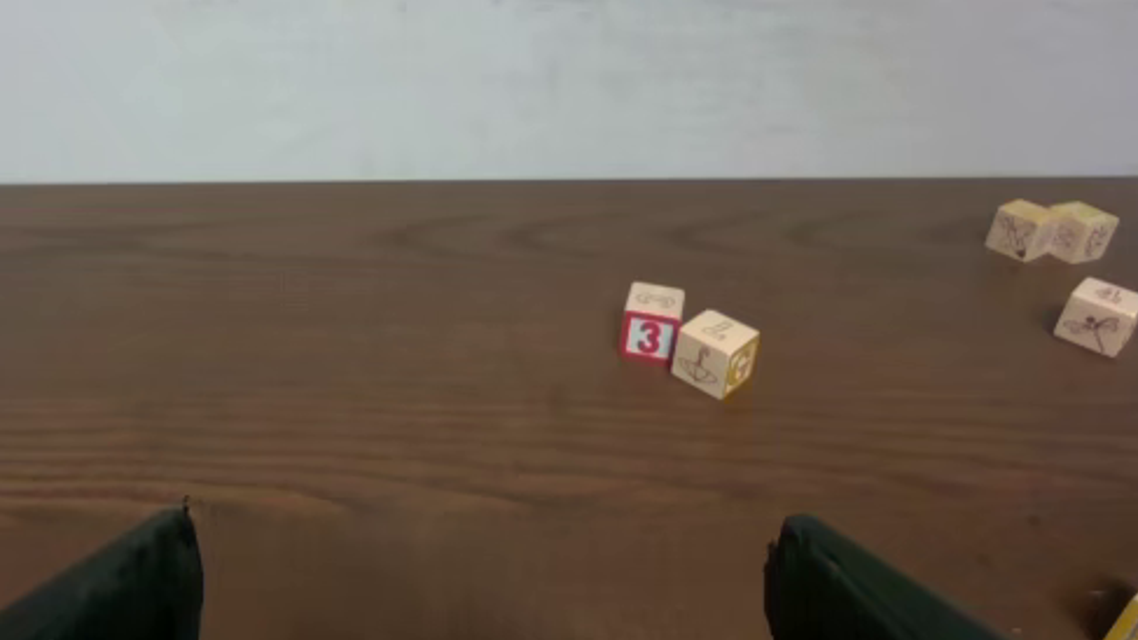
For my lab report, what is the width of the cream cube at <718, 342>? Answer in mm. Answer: 39
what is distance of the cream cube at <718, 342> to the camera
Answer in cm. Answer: 37.4
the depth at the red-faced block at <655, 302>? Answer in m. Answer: 0.404
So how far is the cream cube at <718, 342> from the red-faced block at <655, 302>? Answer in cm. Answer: 4.3
